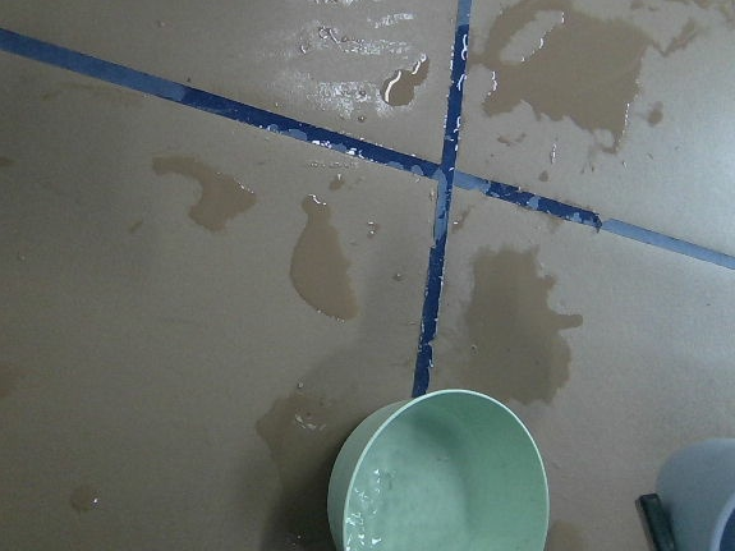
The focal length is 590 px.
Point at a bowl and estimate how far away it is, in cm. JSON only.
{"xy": [441, 473], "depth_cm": 33.1}
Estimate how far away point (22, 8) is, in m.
0.275
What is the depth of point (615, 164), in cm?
41.7
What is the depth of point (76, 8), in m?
0.284
